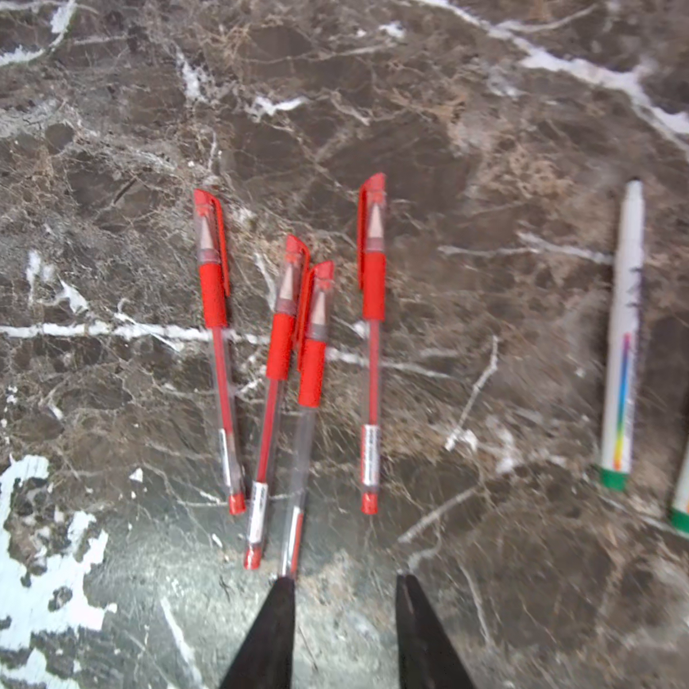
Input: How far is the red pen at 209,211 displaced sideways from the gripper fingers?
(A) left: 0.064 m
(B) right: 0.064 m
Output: A
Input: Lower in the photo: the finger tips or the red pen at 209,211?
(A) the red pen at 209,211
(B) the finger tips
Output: B
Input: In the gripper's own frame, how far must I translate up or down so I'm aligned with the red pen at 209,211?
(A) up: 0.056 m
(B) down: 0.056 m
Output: A
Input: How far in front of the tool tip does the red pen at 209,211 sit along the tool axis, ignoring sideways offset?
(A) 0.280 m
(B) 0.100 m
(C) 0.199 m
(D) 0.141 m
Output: D
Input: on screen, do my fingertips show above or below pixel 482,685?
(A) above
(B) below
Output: A
